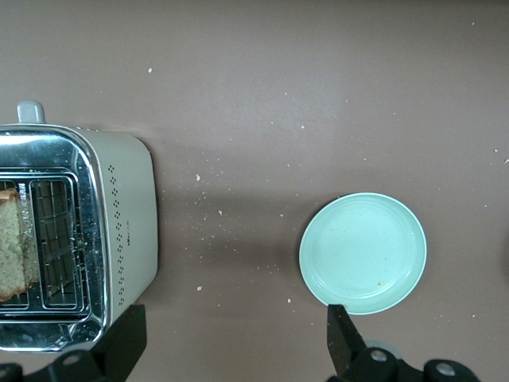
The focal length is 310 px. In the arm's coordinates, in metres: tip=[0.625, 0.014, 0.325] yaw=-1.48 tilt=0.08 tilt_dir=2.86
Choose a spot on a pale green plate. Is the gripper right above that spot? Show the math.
Pale green plate: at (363, 255)
Spot straight below the gripper: (257, 199)
Error right in the picture ≈ 0.170 m
Error up in the picture ≈ -0.094 m
Picture right, in the arm's axes = (cos(yaw), sin(yaw)) = (cos(-1.48), sin(-1.48)) = (0.091, -0.996)
Picture up, in the arm's axes = (-sin(yaw), cos(yaw)) = (0.996, 0.091)
Move = error right * picture right + error up * picture up = 0.170 * (0.091, -0.996) + (-0.094) * (0.996, 0.091) = (-0.078, -0.178) m
Goal = tip + move = (0.625, 0.014) + (-0.078, -0.178) = (0.547, -0.164) m
Distance to move = sqrt((-0.078)^2 + (-0.178)^2) = 0.194 m
Lined up (within 0.02 m)? 0.194 >= 0.02, so no
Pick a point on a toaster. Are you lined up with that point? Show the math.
Toaster: at (82, 182)
Spot straight below the gripper: (257, 199)
Error right in the picture ≈ -0.168 m
Error up in the picture ≈ 0.052 m
Picture right, in the arm's axes = (cos(yaw), sin(yaw)) = (cos(-1.48), sin(-1.48)) = (0.091, -0.996)
Picture up, in the arm's axes = (-sin(yaw), cos(yaw)) = (0.996, 0.091)
Move = error right * picture right + error up * picture up = -0.168 * (0.091, -0.996) + 0.052 * (0.996, 0.091) = (0.037, 0.172) m
Goal = tip + move = (0.625, 0.014) + (0.037, 0.172) = (0.662, 0.186) m
Distance to move = sqrt(0.037^2 + 0.172^2) = 0.176 m
Lined up (within 0.02 m)? 0.176 >= 0.02, so no
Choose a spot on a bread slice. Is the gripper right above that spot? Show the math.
Bread slice: at (18, 254)
Spot straight below the gripper: (257, 199)
Error right in the picture ≈ -0.239 m
Error up in the picture ≈ -0.019 m
Picture right, in the arm's axes = (cos(yaw), sin(yaw)) = (cos(-1.48), sin(-1.48)) = (0.091, -0.996)
Picture up, in the arm's axes = (-sin(yaw), cos(yaw)) = (0.996, 0.091)
Move = error right * picture right + error up * picture up = -0.239 * (0.091, -0.996) + (-0.019) * (0.996, 0.091) = (-0.041, 0.236) m
Goal = tip + move = (0.625, 0.014) + (-0.041, 0.236) = (0.584, 0.250) m
Distance to move = sqrt((-0.041)^2 + 0.236^2) = 0.240 m
Lined up (within 0.02 m)? 0.240 >= 0.02, so no
